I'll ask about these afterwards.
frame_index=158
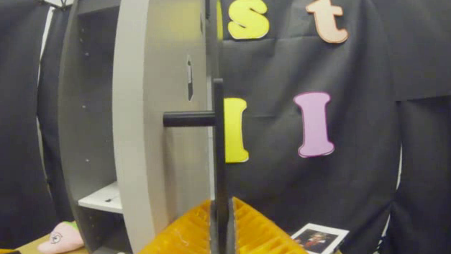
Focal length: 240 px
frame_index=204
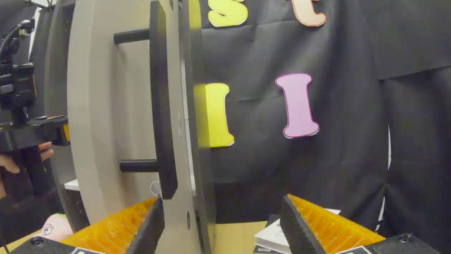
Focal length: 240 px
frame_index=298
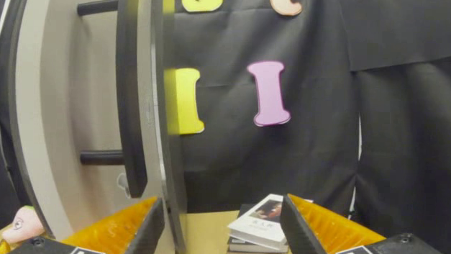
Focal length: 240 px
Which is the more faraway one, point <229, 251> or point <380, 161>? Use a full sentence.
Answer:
Between point <229, 251> and point <380, 161>, the more distant from the lens is point <380, 161>.
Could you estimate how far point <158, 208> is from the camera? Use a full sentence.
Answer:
Relative to the camera, point <158, 208> sits at a depth of 13.6 centimetres.
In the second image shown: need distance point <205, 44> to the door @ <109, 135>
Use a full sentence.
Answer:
Measured in 3D, the distance from point <205, 44> to the door @ <109, 135> is 81.4 centimetres.
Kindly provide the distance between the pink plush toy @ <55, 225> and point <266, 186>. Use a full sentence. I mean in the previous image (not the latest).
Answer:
In the real scene, the pink plush toy @ <55, 225> and point <266, 186> are separated by 76.9 centimetres, point to point.
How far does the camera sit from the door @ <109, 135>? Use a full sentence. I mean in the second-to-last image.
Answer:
The estimated depth of the door @ <109, 135> from the camera is 11.6 centimetres.
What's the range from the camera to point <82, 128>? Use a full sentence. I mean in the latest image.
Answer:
Point <82, 128> has a depth from the camera of 11.1 centimetres.
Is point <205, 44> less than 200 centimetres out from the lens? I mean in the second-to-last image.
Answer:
yes
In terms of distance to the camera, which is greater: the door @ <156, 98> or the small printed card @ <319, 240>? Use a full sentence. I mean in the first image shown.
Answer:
Between the small printed card @ <319, 240> and the door @ <156, 98>, the one that lies farther from the camera is the small printed card.
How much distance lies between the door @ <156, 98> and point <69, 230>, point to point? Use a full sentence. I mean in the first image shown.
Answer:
distance from the door @ <156, 98> to point <69, 230> is roughly 76.1 centimetres
